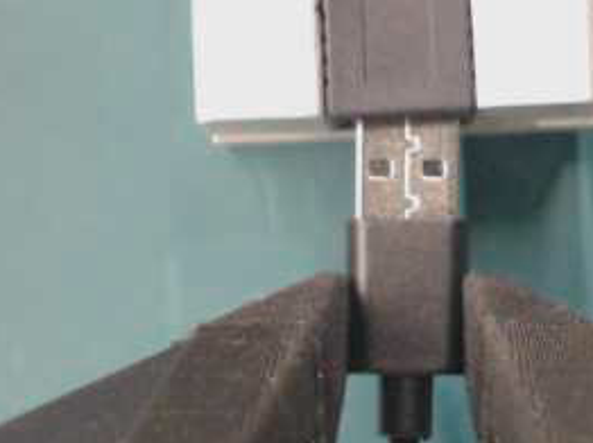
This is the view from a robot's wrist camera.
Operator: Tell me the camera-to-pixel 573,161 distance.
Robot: around 7.4 inches
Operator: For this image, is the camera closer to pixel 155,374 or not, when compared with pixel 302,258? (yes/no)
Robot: yes
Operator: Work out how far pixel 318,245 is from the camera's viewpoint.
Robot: around 7.3 inches
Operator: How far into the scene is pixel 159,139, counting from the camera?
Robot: around 7.4 inches
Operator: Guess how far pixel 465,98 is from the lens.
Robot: around 6.6 inches
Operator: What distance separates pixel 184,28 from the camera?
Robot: around 7.5 inches
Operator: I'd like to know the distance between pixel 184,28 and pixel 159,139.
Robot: around 0.6 inches
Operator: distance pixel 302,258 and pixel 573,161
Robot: around 1.5 inches
